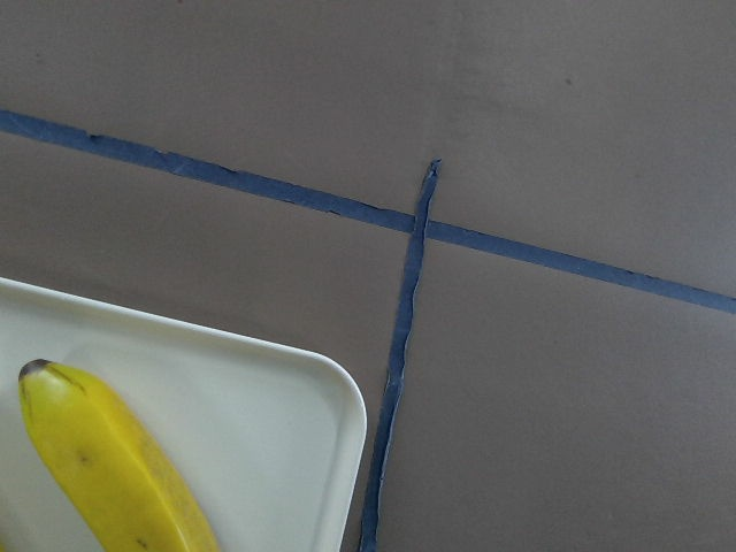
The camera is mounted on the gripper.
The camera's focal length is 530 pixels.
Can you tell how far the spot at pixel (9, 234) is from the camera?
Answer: ~23.5cm
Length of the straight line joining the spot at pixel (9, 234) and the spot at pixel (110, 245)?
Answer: ~4.2cm
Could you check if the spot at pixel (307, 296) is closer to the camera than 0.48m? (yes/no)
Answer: yes
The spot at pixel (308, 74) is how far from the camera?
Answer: ~28.0cm
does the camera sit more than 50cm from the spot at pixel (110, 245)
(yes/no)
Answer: no
